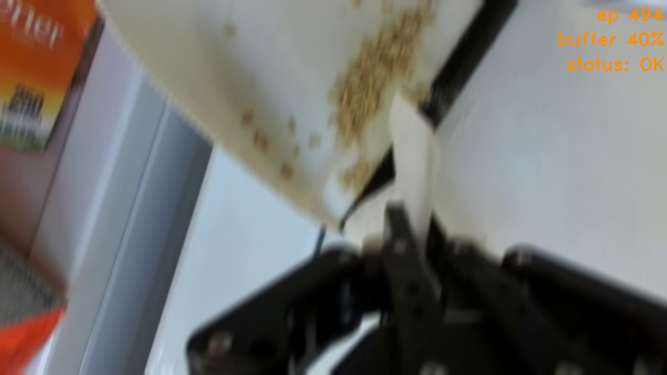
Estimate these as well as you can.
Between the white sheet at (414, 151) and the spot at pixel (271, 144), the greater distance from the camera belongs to the spot at pixel (271, 144).
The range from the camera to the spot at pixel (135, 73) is 0.26 m.
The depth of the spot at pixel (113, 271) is 0.30 m.
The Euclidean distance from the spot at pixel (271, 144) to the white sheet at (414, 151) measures 0.11 m.
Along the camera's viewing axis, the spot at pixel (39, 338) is 0.25 m out.
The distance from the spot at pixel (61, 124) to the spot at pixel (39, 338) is 0.14 m.
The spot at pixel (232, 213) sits 0.25 m from the camera.
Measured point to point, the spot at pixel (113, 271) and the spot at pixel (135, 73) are 0.15 m apart.
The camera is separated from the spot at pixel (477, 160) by 0.23 m.
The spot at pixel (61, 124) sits 0.26 m from the camera.
